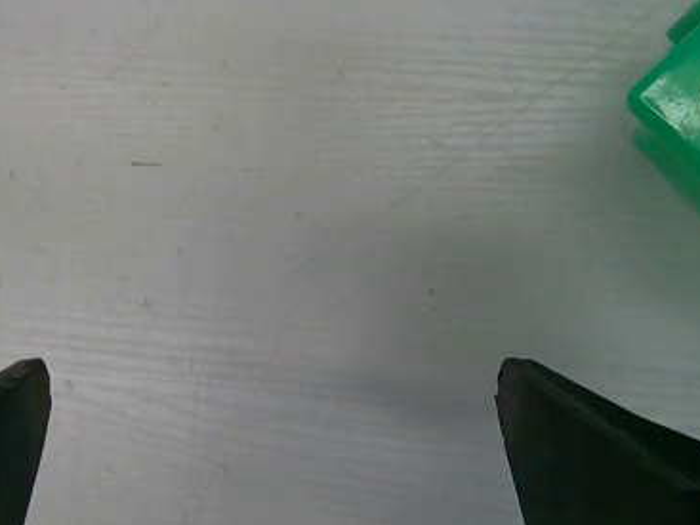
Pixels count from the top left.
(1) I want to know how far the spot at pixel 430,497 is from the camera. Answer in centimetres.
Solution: roughly 22 cm
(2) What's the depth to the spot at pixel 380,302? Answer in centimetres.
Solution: roughly 22 cm
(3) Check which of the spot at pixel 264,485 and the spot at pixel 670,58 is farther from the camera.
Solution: the spot at pixel 264,485
